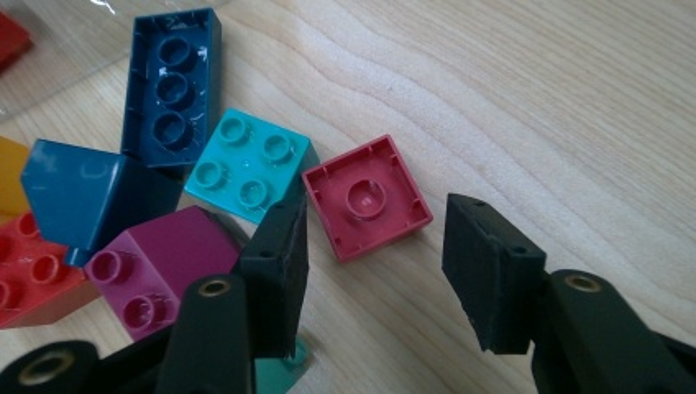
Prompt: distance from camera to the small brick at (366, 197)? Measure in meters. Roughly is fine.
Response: 0.12 meters

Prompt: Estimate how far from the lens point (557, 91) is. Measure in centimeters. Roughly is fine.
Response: 13 centimeters

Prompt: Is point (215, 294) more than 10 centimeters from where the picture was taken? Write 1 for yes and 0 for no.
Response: 0

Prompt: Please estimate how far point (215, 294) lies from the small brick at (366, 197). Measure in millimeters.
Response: 62 millimeters

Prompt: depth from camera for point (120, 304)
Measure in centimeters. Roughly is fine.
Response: 9 centimeters

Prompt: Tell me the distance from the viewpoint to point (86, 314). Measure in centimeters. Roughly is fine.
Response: 12 centimeters

